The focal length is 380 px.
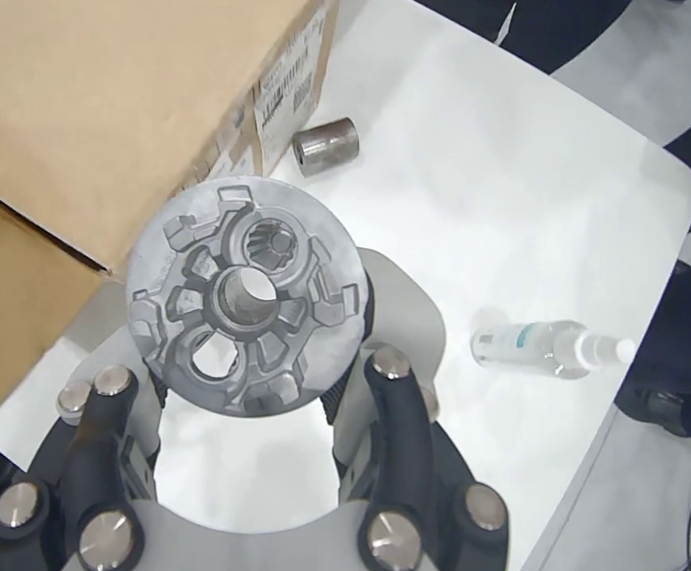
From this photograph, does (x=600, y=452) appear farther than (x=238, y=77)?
Yes

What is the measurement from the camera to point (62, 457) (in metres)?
0.070

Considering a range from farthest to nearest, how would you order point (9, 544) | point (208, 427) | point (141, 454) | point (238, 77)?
point (208, 427), point (238, 77), point (141, 454), point (9, 544)

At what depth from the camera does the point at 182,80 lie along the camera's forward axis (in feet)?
0.590

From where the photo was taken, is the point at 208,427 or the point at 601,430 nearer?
the point at 208,427

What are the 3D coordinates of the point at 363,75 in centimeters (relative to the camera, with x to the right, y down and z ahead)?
(1.9, -20.5, 37.2)

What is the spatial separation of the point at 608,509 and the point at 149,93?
1.209 metres

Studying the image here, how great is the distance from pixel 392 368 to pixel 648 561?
50.10 inches

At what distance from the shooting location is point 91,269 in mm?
168

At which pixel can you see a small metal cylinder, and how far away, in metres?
[324,149], 0.330 metres

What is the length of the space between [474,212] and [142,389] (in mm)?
347

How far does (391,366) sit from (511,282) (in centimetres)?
32.0

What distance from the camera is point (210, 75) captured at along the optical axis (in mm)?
185

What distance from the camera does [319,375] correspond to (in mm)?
92

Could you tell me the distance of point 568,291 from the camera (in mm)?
383

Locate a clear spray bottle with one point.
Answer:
(547,342)

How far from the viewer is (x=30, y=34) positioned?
14.8 centimetres

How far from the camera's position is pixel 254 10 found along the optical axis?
191mm

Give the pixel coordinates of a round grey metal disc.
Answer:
(244,296)

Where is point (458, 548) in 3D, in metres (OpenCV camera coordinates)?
(0.018, 0.044, 0.069)
